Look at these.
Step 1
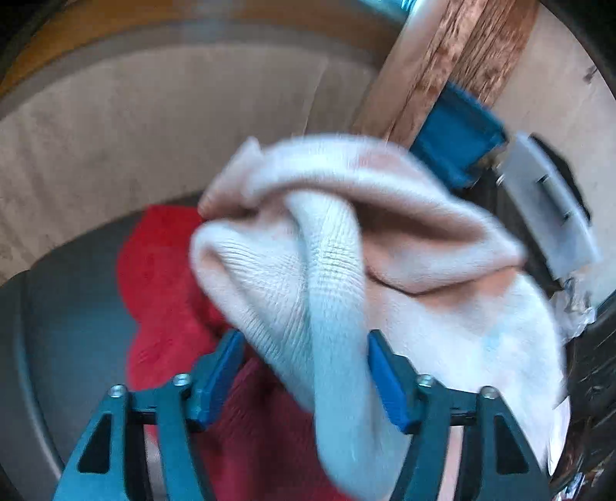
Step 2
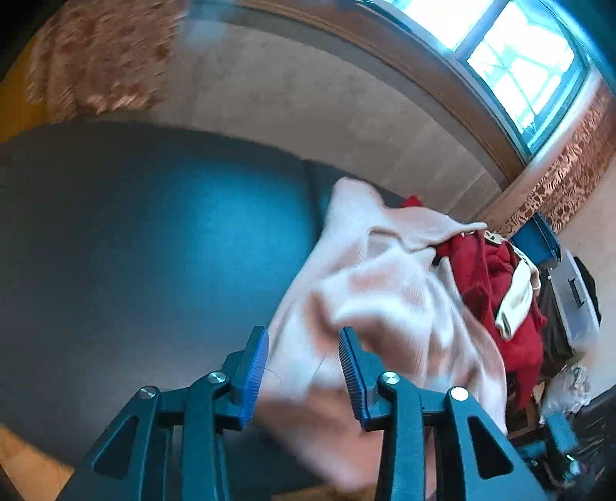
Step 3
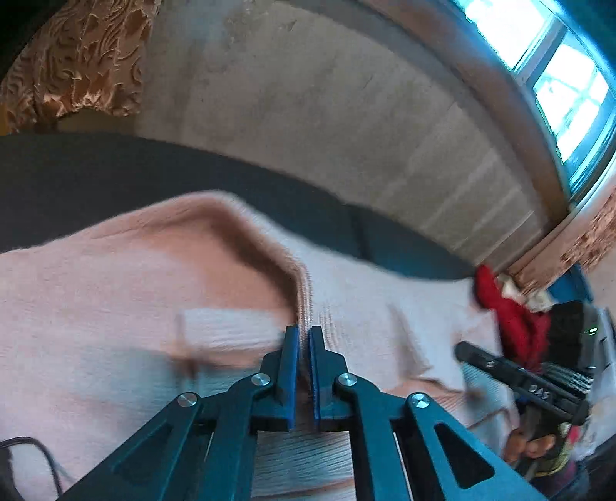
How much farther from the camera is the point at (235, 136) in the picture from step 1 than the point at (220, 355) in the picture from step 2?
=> 27.9 centimetres
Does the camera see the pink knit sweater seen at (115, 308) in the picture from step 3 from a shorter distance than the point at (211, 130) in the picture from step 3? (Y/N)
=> Y
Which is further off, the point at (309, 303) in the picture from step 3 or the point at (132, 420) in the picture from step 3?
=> the point at (309, 303) in the picture from step 3
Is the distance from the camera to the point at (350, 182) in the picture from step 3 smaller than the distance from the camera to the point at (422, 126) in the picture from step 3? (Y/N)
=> N
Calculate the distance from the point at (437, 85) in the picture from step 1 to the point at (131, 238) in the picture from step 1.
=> approximately 68.0 centimetres
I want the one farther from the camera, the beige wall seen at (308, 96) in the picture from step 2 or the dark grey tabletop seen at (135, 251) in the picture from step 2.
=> the beige wall
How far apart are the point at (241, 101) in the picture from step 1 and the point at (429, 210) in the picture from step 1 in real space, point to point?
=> approximately 49.7 centimetres
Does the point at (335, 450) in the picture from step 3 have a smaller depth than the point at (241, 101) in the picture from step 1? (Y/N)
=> Y
